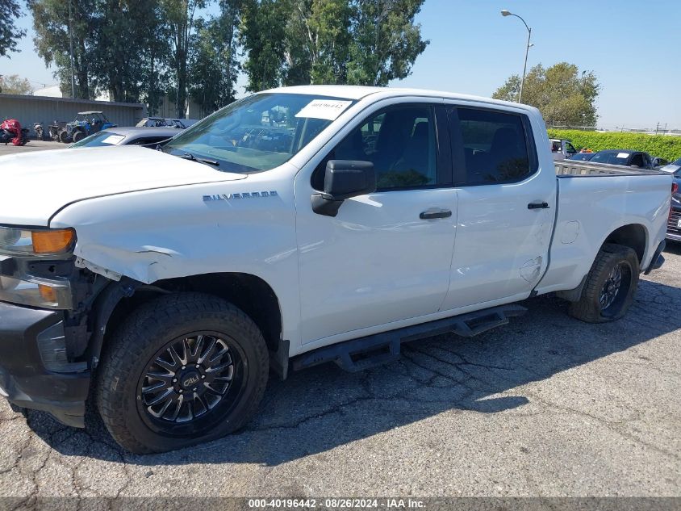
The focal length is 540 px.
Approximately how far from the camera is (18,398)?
2507 millimetres

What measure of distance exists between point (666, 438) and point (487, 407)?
3.53 ft

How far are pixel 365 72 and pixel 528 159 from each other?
1459 inches

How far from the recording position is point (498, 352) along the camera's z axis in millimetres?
4464

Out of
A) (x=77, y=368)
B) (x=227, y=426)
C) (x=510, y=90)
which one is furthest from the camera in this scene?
(x=510, y=90)

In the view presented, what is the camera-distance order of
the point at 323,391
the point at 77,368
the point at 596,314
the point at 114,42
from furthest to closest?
the point at 114,42, the point at 596,314, the point at 323,391, the point at 77,368

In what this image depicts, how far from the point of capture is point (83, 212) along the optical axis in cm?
234

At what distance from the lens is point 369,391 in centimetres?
367

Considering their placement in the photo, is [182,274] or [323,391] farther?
[323,391]

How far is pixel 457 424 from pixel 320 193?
1644 millimetres

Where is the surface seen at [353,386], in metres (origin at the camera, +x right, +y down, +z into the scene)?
(0.09, 0.90, 3.73)

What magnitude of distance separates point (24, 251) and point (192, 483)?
132cm

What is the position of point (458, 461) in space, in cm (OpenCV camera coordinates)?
(65, 112, 297)

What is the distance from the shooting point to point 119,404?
2598 millimetres

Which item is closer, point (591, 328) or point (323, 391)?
point (323, 391)

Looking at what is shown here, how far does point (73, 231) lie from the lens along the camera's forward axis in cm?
232

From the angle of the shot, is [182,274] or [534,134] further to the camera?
[534,134]

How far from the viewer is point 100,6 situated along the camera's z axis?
4214 cm

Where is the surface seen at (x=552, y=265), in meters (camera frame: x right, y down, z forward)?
(1.71, 0.08, 4.40)

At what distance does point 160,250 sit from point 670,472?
2978 millimetres

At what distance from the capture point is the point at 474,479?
283 centimetres

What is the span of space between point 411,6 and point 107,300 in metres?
44.4

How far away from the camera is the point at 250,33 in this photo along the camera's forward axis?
41.6 metres
